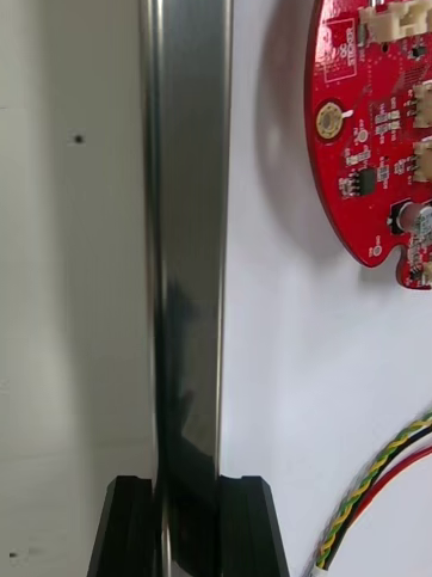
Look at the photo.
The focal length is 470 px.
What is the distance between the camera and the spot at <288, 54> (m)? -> 0.112m
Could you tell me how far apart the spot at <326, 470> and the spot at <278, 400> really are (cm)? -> 4.0cm
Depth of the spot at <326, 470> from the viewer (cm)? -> 17.0cm
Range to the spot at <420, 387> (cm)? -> 16.9cm
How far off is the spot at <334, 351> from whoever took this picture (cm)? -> 15.1cm
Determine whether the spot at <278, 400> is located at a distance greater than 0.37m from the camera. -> no
